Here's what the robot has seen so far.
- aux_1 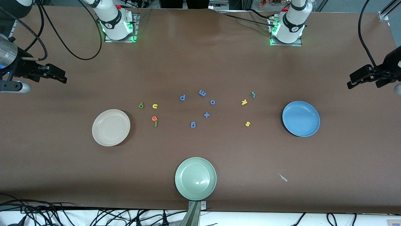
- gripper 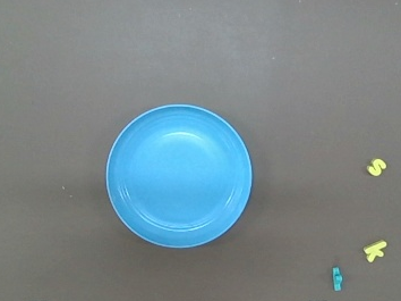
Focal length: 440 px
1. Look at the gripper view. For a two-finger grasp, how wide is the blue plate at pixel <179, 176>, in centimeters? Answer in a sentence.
The real-world width of the blue plate at pixel <179, 176> is close to 20.0cm.
